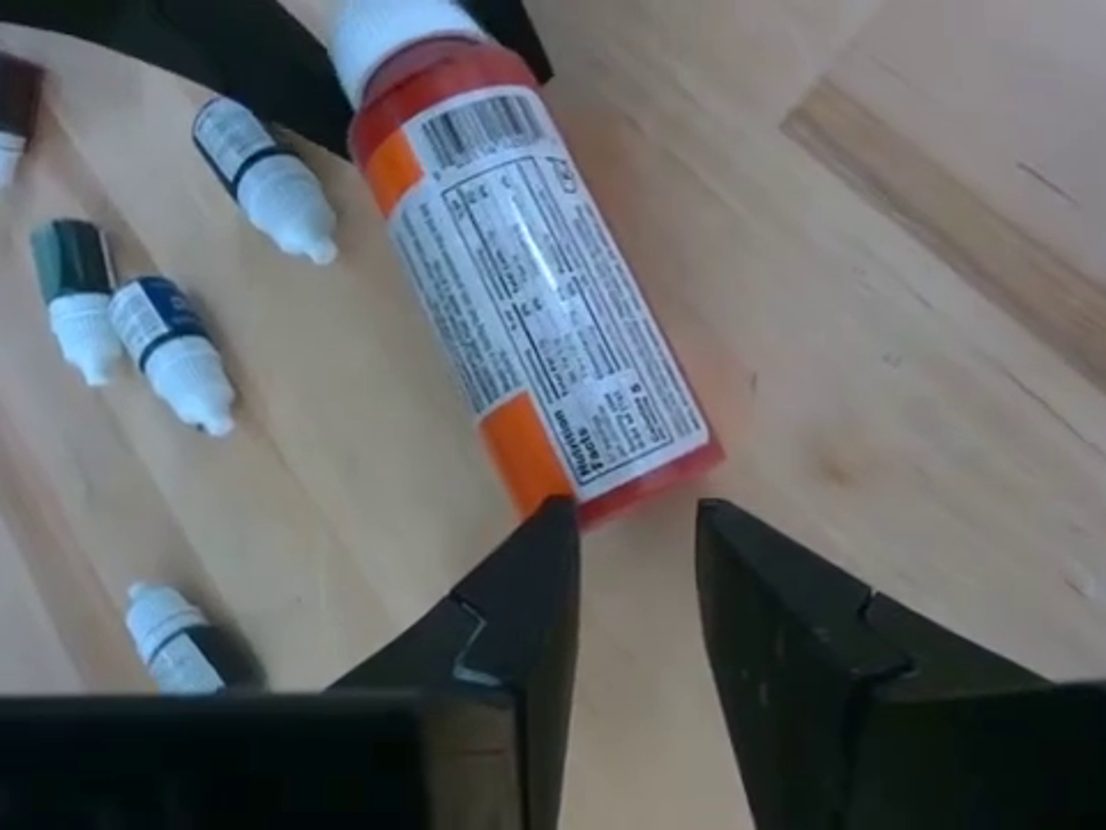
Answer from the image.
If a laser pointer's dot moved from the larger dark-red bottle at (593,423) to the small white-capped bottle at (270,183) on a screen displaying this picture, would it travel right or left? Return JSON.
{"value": "left"}
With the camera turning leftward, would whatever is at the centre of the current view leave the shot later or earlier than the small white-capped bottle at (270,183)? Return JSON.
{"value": "earlier"}
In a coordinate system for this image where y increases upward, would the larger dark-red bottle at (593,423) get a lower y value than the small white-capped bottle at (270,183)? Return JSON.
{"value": "yes"}
